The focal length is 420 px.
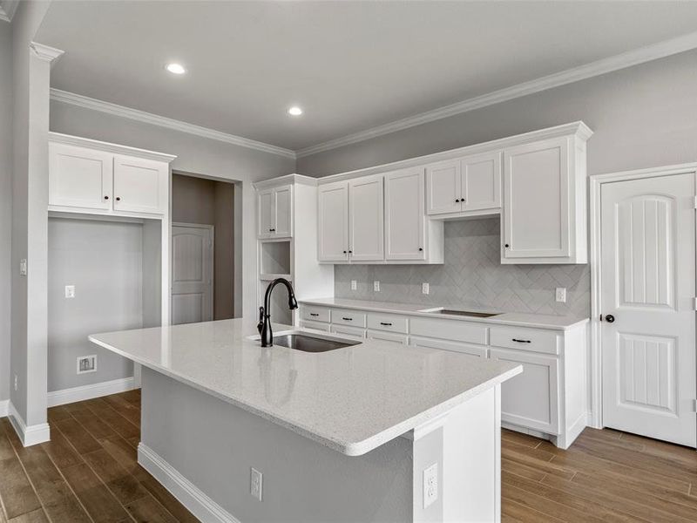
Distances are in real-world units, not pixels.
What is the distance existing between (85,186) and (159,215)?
656 millimetres

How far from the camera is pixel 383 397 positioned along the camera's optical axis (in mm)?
1304

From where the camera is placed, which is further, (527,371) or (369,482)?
(527,371)

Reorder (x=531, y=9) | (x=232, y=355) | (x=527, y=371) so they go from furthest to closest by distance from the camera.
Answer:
1. (x=527, y=371)
2. (x=531, y=9)
3. (x=232, y=355)

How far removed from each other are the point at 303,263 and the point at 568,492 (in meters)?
3.31

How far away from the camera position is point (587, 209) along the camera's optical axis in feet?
10.5

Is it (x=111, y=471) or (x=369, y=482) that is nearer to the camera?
(x=369, y=482)

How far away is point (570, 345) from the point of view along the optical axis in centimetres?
292

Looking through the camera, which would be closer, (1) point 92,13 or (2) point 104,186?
(1) point 92,13

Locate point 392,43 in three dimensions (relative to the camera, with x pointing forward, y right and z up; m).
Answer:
(2.91, 0.31, 1.52)

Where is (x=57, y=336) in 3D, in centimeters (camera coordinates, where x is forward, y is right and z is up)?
(403, -272, -71)

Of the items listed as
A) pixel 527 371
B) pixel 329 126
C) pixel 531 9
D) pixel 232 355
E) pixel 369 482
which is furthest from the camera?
pixel 329 126

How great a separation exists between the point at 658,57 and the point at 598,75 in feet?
1.26

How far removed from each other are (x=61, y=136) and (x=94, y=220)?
3.12 feet

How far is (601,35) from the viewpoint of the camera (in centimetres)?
275

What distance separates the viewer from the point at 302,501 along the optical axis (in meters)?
1.61

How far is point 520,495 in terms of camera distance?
2276mm

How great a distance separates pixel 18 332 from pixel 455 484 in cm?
346

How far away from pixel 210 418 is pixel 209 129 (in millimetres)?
3672

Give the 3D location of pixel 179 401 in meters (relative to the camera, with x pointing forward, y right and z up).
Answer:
(2.33, -0.92, -0.77)

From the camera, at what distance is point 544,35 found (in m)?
2.77

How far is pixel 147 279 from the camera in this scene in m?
4.43

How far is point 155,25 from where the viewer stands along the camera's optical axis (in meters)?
2.77
